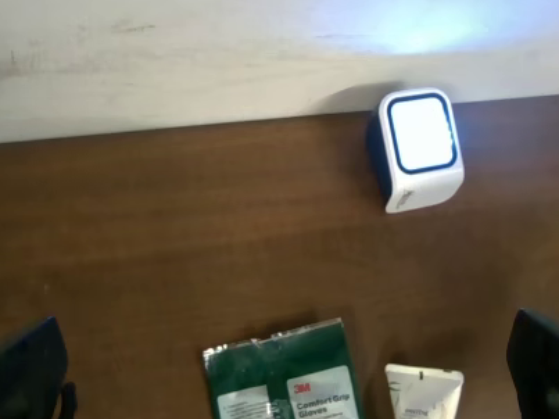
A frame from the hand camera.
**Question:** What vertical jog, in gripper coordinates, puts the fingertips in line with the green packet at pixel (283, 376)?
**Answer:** Down by 292 mm.

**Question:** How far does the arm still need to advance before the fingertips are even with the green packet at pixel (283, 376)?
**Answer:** Roughly 238 mm.

